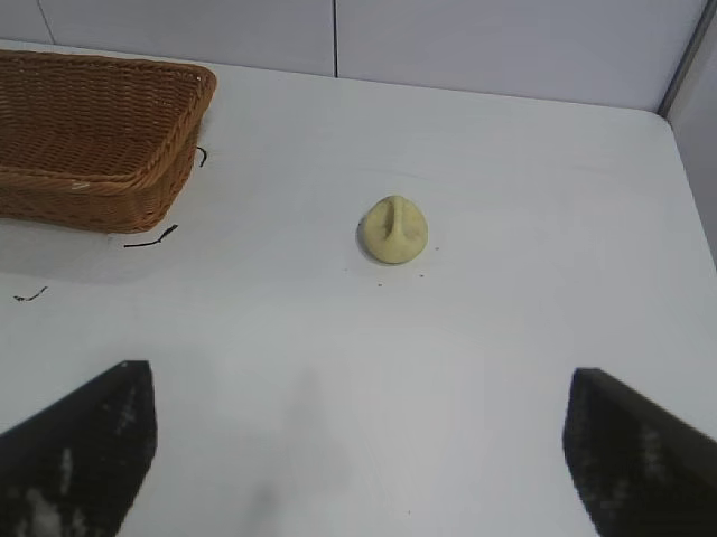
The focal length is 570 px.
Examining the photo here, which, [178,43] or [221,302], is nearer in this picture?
[221,302]

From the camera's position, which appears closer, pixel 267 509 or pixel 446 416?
pixel 267 509

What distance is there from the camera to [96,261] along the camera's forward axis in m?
0.482

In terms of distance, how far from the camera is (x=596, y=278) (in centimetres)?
47.4

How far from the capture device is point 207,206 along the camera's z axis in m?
0.533

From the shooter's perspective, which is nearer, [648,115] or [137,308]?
[137,308]

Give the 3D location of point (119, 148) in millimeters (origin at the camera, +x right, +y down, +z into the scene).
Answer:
(-244, -109, 581)

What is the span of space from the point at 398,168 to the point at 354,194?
0.061 m

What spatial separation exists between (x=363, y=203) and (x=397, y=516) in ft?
0.941

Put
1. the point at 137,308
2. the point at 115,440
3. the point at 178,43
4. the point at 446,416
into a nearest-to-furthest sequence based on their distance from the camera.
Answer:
the point at 115,440
the point at 446,416
the point at 137,308
the point at 178,43

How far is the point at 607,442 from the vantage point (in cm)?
10.5

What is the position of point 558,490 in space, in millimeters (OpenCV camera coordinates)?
(118, 142, 349)

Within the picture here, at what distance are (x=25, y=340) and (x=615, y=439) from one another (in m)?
0.435

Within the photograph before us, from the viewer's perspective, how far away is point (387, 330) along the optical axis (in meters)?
0.434

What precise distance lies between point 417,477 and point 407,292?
15.1 centimetres

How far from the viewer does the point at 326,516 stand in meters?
0.337

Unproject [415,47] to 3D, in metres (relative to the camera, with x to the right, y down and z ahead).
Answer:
(0.061, -0.241, 0.664)

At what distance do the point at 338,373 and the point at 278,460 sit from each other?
7.4cm

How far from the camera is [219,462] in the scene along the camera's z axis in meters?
0.359

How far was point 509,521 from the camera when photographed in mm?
336

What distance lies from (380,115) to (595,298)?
31.7 centimetres

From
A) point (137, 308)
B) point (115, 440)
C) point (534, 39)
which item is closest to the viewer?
point (115, 440)

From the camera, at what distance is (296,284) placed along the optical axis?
1.528 ft
